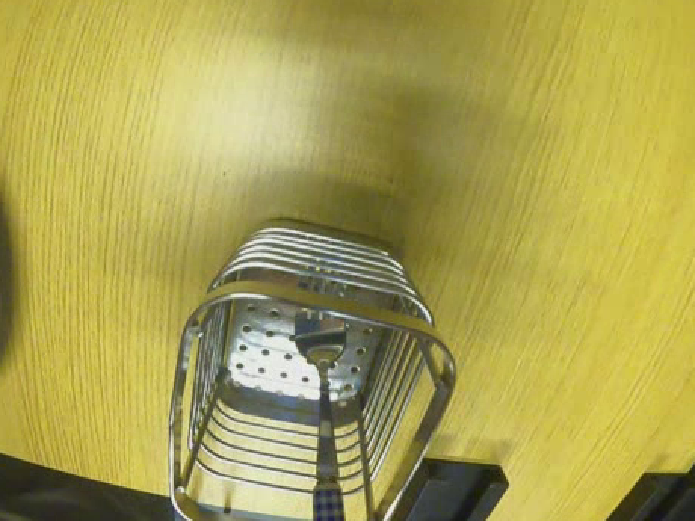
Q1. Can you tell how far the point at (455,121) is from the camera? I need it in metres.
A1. Maybe 0.214 m.

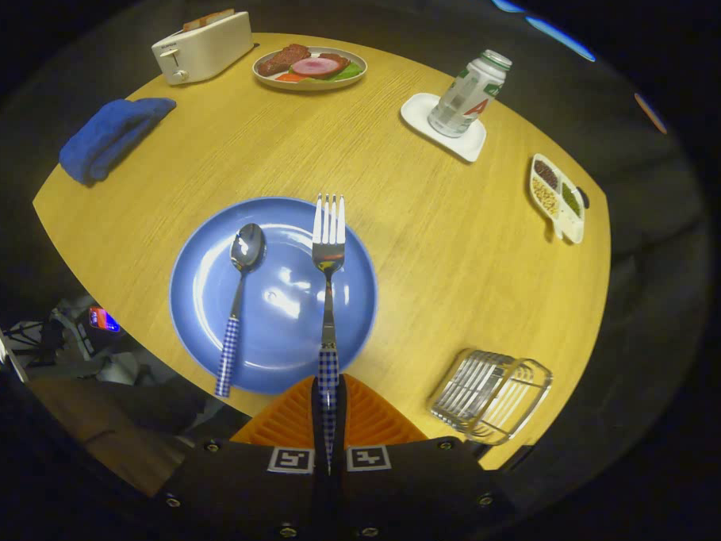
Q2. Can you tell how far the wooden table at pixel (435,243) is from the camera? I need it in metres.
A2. Maybe 0.307 m.

